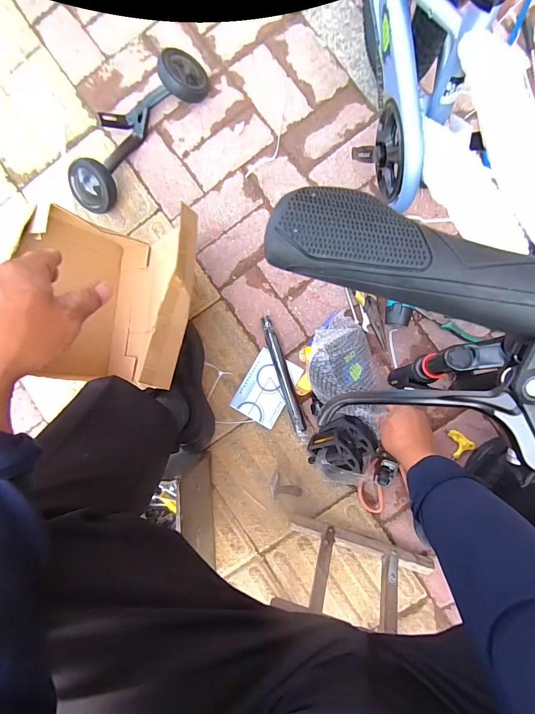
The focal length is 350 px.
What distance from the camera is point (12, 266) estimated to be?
275 mm

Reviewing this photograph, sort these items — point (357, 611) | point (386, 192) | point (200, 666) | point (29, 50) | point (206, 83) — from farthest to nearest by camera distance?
point (29, 50) → point (206, 83) → point (357, 611) → point (386, 192) → point (200, 666)

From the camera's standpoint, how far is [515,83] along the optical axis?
37.0 cm

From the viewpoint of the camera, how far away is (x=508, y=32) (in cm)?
72.8

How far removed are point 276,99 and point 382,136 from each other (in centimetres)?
33.2

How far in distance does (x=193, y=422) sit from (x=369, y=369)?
0.36 m

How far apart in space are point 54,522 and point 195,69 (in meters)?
0.90

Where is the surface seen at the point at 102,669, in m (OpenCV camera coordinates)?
(-0.136, 0.258, 0.284)

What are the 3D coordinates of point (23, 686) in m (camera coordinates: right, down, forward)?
(-0.157, 0.212, 0.221)

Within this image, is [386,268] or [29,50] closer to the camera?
[386,268]

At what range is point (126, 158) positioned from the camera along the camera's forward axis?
81.4 centimetres

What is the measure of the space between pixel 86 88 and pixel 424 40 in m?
0.76

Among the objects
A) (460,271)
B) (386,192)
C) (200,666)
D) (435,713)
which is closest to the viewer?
(460,271)

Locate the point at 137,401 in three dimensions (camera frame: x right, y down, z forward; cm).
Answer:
(-20.3, 7.0, 53.8)

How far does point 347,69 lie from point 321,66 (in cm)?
6.0

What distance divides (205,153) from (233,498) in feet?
2.56

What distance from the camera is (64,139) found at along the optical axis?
84.5cm

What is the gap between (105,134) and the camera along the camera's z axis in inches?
32.52

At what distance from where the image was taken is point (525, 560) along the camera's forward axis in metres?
0.33

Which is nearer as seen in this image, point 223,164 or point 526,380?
point 526,380

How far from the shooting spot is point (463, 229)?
44.5 centimetres

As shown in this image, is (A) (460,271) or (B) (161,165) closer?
(A) (460,271)

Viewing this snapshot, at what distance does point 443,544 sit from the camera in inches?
15.28
